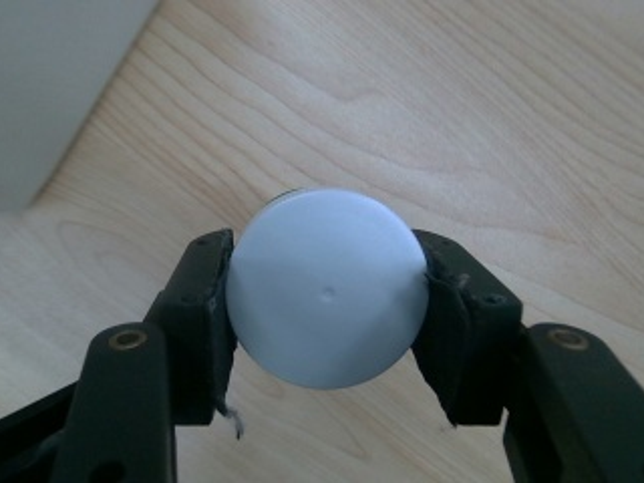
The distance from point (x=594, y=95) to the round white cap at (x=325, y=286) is 6.7 inches.
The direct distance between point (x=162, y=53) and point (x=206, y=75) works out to 0.8 inches.
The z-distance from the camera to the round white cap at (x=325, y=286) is 3.4 inches.
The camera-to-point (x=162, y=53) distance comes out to 6.9 inches.
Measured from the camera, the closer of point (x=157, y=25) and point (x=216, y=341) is point (x=216, y=341).
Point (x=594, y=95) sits 7.6 inches from the camera.
